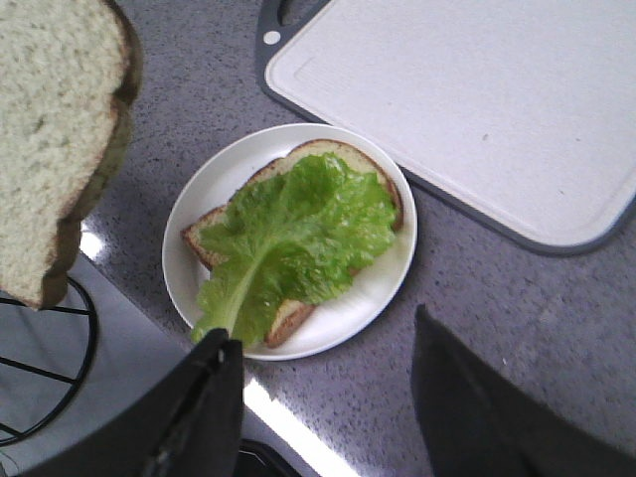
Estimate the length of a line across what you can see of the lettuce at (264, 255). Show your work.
Real size ≈ 13.9 cm
Edges: (198, 294), (383, 187)
Apparent size = √((383 − 198)² + (294 − 187)²) = 214 px
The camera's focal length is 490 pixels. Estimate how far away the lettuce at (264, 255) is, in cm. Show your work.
Depth = focal length × real size / apparent size = 490 × 13.9 / 214 = 31.8 cm
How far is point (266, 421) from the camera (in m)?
0.311
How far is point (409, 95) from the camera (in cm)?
39.0
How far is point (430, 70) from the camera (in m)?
0.396
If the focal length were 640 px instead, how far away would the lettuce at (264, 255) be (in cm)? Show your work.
Depth = focal length × real size / apparent size = 640 × 13.9 / 214 = 41.6 cm
